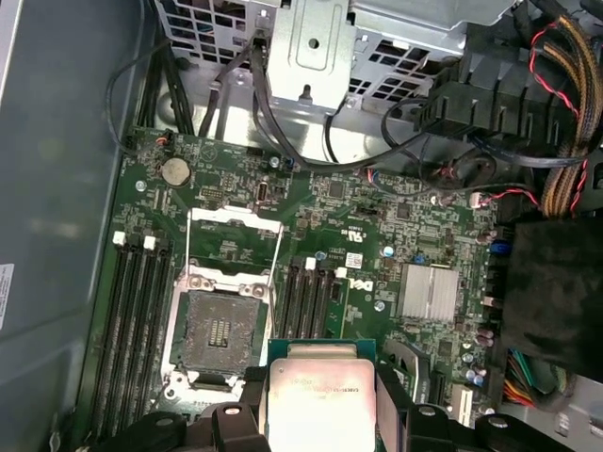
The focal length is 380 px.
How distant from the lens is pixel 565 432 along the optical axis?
24.8 centimetres

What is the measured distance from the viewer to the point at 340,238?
29.6cm

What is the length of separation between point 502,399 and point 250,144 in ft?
0.94

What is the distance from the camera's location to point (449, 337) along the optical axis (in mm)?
306

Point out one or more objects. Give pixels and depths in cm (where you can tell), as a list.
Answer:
- cpu cover [235, 217]
- silver finned heatsink [430, 290]: 29.5 cm
- green motherboard [330, 202]: 29.7 cm

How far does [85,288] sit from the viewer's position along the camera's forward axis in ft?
0.82

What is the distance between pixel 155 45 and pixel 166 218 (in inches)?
4.91

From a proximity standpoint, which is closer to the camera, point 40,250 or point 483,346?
point 40,250

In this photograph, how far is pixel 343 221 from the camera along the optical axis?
29.7 centimetres

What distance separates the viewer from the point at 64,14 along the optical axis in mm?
168

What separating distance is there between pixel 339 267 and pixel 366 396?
0.432 feet

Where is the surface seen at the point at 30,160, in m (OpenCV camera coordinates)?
(-0.116, -0.030, 0.160)

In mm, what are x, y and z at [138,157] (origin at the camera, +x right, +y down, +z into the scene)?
(-119, -53, 275)

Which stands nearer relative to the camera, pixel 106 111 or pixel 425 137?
pixel 106 111

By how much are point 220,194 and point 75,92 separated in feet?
0.38

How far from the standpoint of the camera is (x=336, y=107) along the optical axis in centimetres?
21.7

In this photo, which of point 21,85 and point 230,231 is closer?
point 21,85

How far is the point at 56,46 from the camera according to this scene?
16.4 cm
